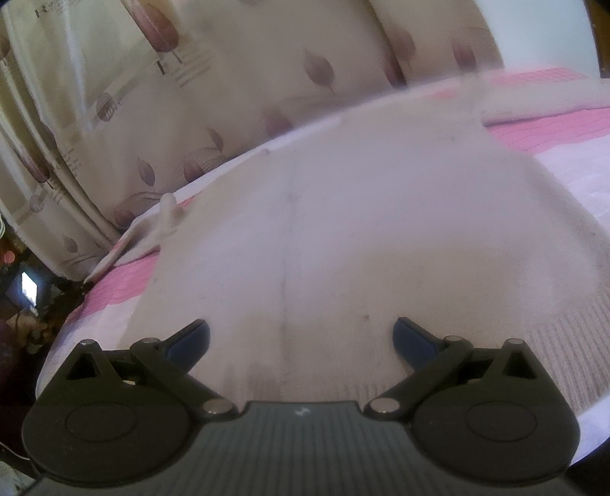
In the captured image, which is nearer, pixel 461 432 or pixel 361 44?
pixel 461 432

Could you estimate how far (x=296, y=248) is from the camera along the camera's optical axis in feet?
0.81

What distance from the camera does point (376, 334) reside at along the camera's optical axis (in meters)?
0.15

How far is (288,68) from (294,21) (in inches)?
4.11

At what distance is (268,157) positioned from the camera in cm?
47.0

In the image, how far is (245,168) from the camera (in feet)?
1.58

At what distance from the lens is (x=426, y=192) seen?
0.731 ft

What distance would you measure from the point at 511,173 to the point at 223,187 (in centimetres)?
42.3

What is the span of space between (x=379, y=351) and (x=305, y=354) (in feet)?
0.15

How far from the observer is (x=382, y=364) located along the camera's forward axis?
0.14 meters

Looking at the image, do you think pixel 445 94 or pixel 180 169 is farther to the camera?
pixel 180 169

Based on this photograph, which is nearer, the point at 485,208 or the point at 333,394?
the point at 333,394

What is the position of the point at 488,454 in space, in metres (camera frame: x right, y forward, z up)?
(0.035, 0.035, -0.037)

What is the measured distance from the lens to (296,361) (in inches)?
6.46

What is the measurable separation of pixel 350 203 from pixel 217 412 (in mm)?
231

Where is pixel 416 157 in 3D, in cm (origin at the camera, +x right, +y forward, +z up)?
(11.7, 26.7, 10.5)

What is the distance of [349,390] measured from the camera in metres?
0.14

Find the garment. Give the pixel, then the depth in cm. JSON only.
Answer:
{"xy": [343, 228], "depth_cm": 23.8}
